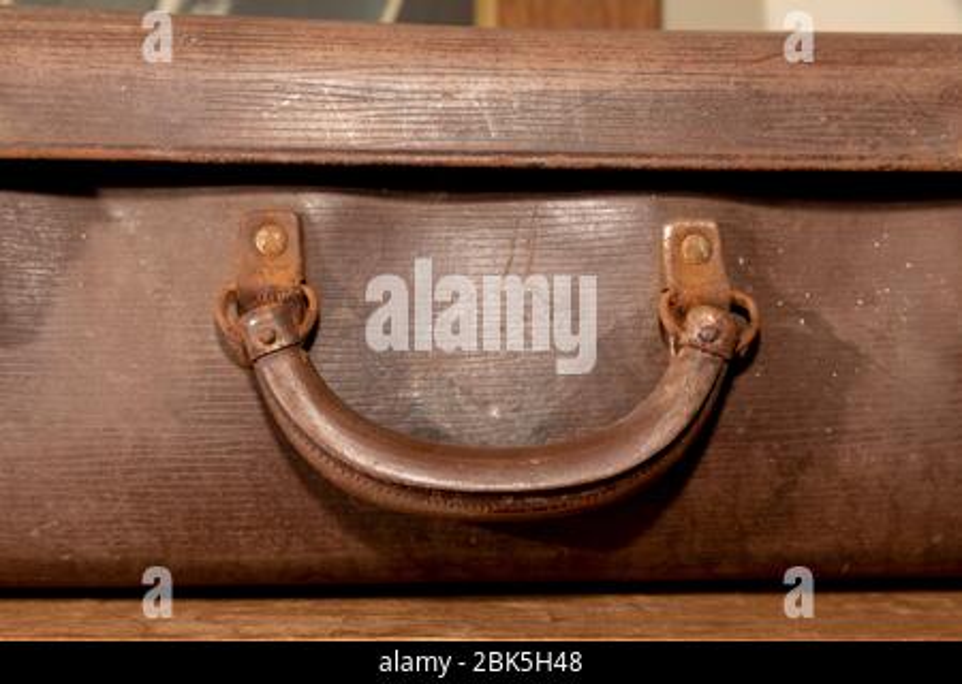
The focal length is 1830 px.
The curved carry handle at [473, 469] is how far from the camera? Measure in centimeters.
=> The camera is 51.8 centimeters from the curved carry handle at [473, 469].
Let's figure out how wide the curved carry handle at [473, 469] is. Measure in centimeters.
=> The curved carry handle at [473, 469]: about 13.1 centimeters.
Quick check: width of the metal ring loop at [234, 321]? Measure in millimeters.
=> My estimate is 30 millimeters.
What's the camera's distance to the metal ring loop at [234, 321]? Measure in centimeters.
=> Roughly 54.2 centimeters.
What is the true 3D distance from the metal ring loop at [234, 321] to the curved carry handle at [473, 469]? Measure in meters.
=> Roughly 0.086 meters.
